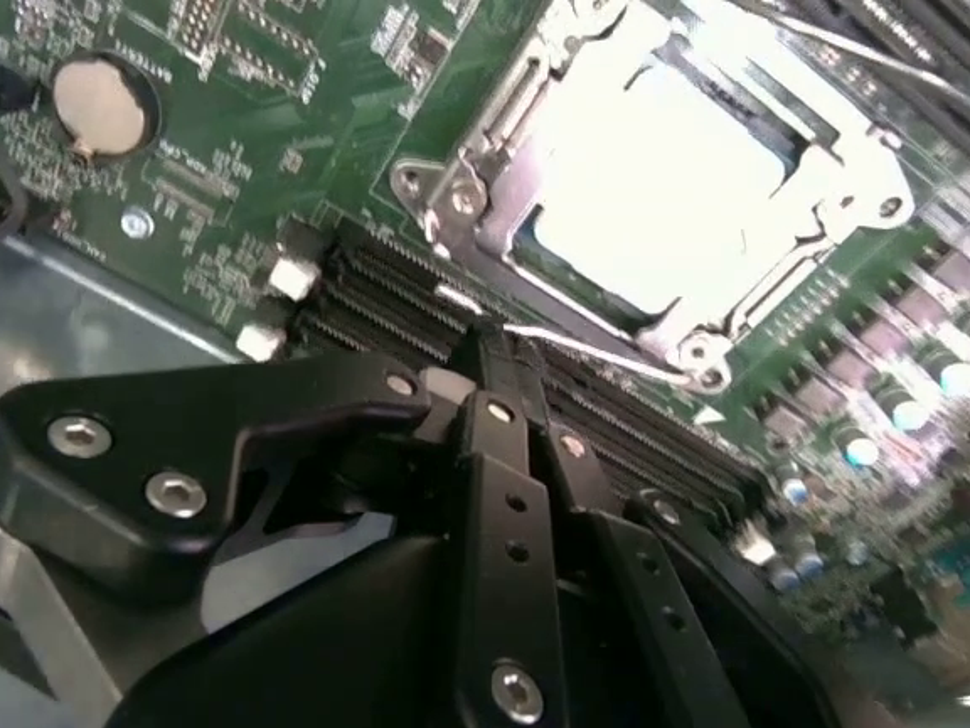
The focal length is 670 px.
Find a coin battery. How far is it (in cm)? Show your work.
Pixel: (103, 105)
Opposite edges: (57, 120), (154, 85)
Apparent size = √((154 − 57)² + (120 − 85)²) = 103 px
Real size ≈ 2.3 cm
Distance from the camera = focal length × real size ÷ apparent size = 670 × 2.3 ÷ 103 = 15.0 cm
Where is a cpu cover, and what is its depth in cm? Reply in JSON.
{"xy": [484, 155], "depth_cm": 14.5}
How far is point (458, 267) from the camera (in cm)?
16.5
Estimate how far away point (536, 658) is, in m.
0.07
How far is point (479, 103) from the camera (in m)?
0.14
